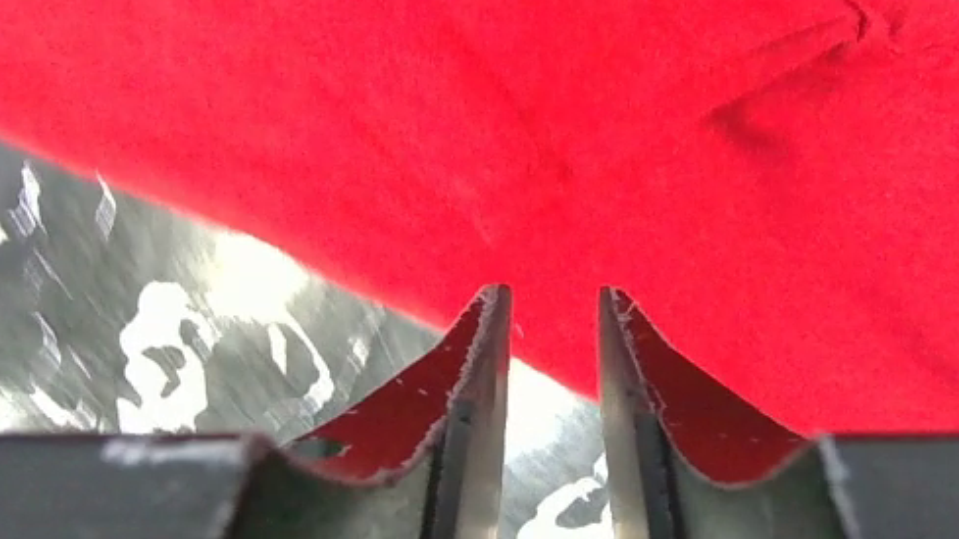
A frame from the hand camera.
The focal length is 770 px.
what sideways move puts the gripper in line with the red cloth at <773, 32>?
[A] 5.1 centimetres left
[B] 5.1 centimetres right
B
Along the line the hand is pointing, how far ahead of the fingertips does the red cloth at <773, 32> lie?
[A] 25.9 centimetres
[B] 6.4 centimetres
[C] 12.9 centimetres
B
